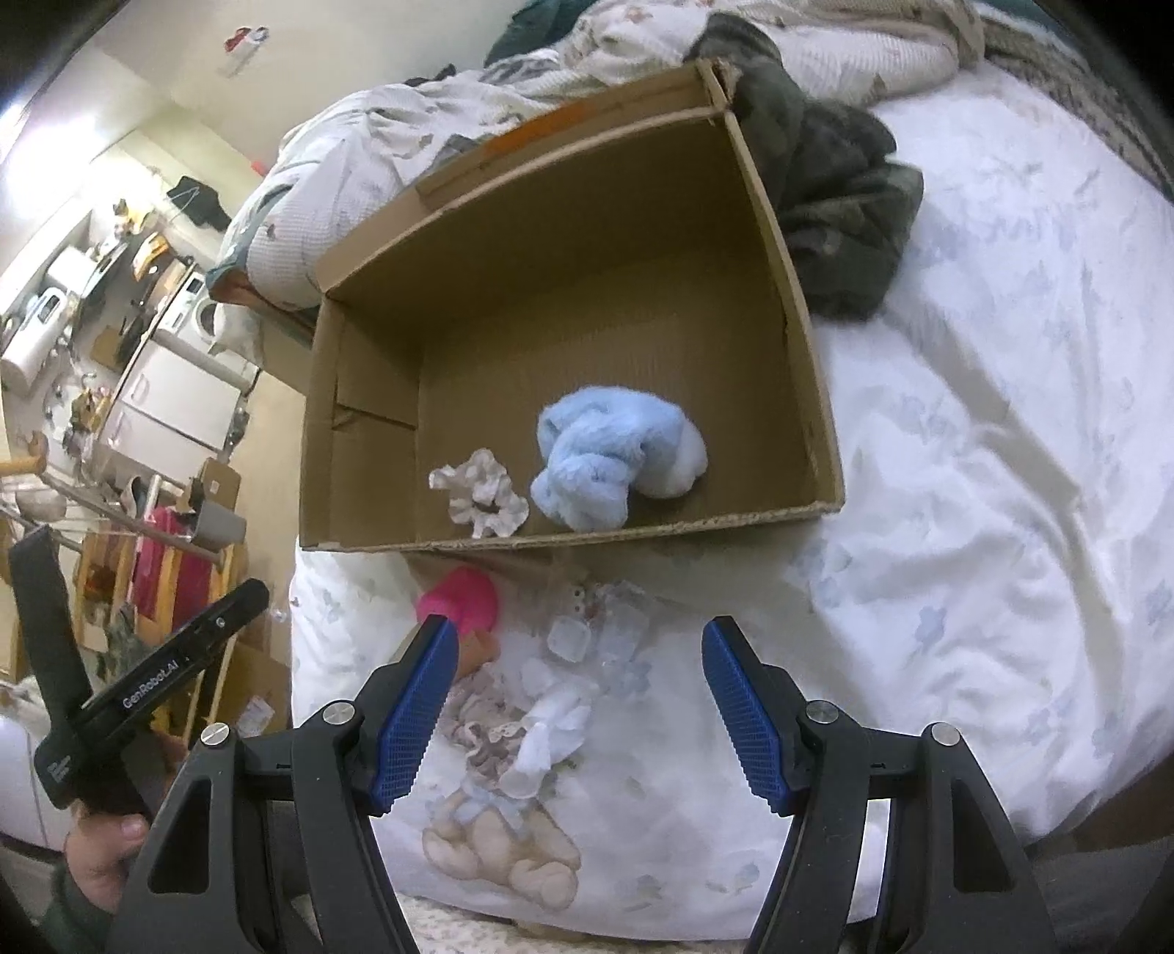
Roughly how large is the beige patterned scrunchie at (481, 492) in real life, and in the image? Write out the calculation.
Actual size ≈ 5.5 cm
Opposite edges: (457, 464), (508, 537)
Size in pixels = sqrt((508 - 457)^2 + (537 - 464)^2) = 89 px
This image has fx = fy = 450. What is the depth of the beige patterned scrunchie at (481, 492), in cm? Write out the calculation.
Depth = focal length * actual size / size in pixels = 450 * 5.5 / 89 = 27.8 cm
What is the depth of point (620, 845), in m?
0.18
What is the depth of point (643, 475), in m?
0.20
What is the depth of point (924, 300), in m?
0.20
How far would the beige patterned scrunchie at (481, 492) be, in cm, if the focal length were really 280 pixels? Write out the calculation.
Depth = focal length * actual size / size in pixels = 280 * 5.5 / 89 = 17.3 cm
